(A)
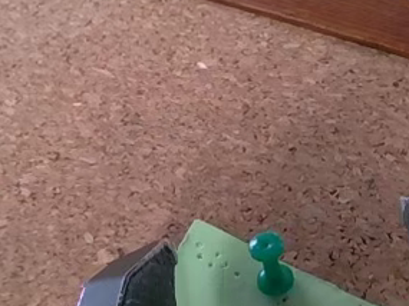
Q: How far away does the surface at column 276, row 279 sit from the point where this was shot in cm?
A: 11.7
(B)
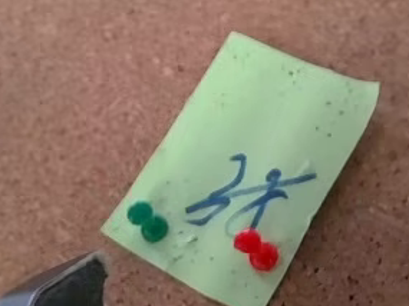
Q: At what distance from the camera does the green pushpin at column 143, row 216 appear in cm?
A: 15.6
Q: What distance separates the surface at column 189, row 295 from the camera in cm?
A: 14.7
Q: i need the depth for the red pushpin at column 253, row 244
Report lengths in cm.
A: 13.8
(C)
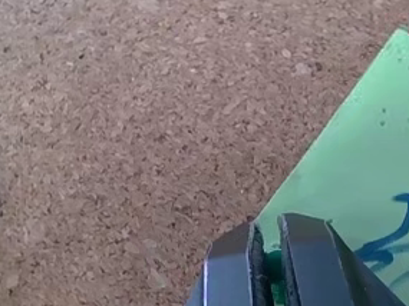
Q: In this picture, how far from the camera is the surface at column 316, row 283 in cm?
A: 7.4
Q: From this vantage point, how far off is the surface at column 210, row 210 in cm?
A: 13.0
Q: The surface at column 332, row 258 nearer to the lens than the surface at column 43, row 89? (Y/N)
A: Y
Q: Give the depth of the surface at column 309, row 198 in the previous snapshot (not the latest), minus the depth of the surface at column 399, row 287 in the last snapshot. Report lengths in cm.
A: 4.6
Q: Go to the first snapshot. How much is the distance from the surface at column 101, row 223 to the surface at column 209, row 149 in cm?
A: 3.3
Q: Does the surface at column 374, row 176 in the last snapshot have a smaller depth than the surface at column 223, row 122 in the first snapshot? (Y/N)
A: Y
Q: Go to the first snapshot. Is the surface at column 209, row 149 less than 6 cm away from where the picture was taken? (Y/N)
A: N
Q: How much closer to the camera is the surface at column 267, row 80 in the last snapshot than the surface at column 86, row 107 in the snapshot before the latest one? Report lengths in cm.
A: 4.1
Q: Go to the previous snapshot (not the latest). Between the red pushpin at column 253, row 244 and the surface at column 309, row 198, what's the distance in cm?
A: 2.7
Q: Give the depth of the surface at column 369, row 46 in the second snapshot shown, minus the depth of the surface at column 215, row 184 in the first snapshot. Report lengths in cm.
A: 4.4
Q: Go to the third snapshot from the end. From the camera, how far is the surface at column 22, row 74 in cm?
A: 17.2
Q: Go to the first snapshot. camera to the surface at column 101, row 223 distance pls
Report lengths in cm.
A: 13.9
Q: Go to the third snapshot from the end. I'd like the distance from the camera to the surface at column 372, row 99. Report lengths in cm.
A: 14.8
